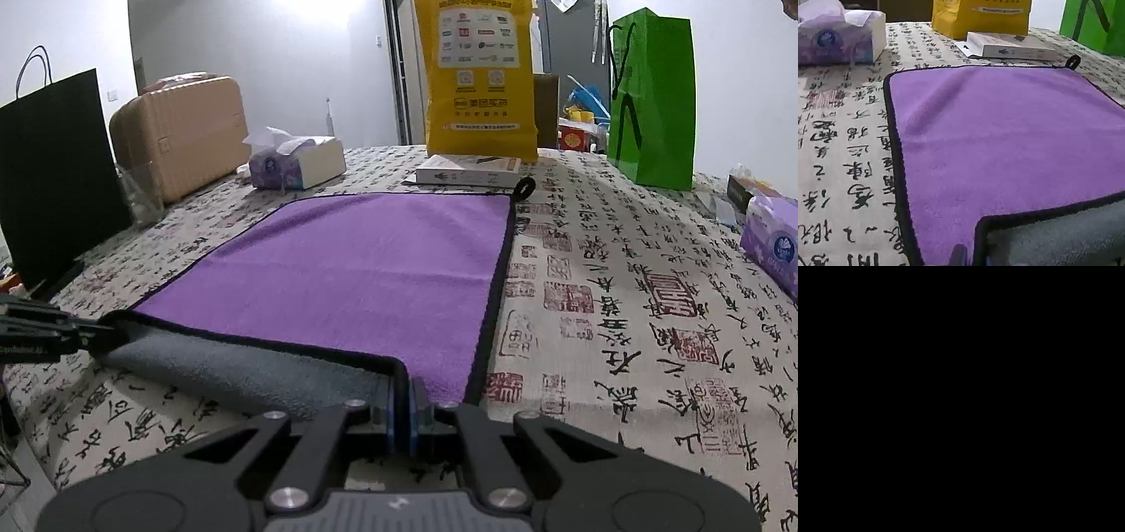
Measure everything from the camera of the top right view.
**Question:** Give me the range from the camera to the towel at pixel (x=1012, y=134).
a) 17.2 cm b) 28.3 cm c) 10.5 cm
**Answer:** b

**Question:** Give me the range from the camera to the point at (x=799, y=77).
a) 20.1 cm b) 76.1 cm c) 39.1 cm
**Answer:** c

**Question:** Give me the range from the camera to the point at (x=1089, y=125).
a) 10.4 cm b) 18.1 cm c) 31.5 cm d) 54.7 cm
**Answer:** c

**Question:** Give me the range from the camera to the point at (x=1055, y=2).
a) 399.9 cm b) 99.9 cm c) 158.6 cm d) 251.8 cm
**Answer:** c

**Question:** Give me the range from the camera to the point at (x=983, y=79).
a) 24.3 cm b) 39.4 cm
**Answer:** b

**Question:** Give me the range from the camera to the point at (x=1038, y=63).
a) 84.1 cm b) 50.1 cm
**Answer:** b

